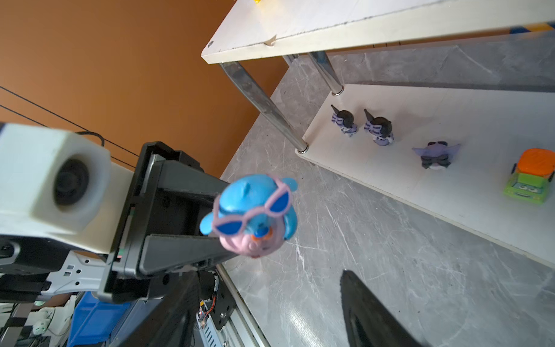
Point column 107, row 59: more than 80 cm from the lens or not? Return a boolean.
=> False
Checking: how far is point column 38, row 139 from point column 152, row 241, in centimeters? Roughly is fine.
=> That's roughly 7 cm.
closest to cam between point column 38, row 139 and point column 136, row 96?
=> Point column 38, row 139 is closer.
Which is closer: point column 129, row 274, point column 368, row 256?
=> It's point column 129, row 274.
Please report the distance between the lens and point column 61, row 21. Report lengths in centimeters. Roughly is fine.
=> 44 cm, roughly.
